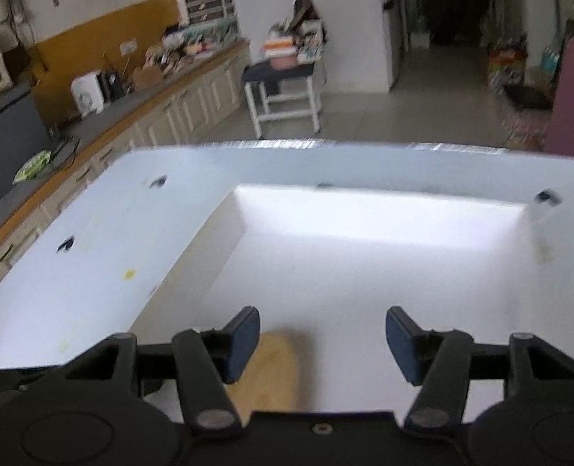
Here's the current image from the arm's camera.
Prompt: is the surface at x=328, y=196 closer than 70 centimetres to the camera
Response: yes

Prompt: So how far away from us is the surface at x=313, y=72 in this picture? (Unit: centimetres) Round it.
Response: 197 centimetres

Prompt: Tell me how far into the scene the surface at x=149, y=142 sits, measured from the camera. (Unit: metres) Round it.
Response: 1.87 metres

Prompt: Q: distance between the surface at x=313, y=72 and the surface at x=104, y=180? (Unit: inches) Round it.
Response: 67 inches

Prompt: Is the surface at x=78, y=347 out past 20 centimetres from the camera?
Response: yes

